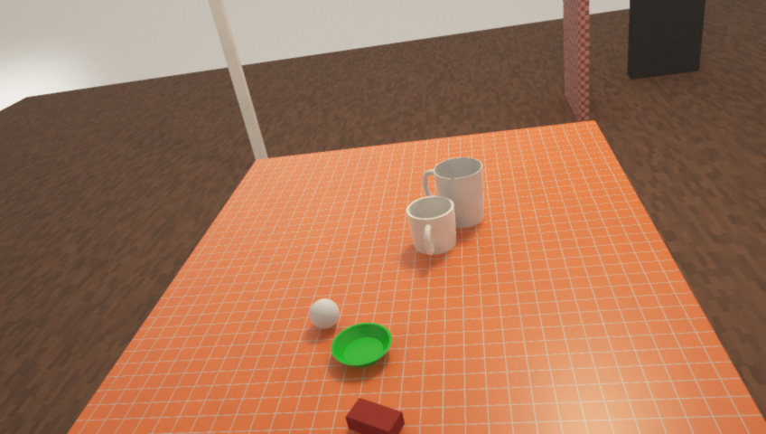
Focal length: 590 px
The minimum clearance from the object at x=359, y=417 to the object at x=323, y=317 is 160 millimetres.
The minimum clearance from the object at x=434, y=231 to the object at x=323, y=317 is 175 millimetres.
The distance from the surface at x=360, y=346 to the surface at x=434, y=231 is 247 millimetres.
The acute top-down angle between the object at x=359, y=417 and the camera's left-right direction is 30 deg.
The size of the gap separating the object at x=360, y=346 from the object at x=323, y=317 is 28 millimetres.
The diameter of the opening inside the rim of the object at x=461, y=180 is 83 millimetres.
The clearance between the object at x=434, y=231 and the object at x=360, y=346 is 170 millimetres.
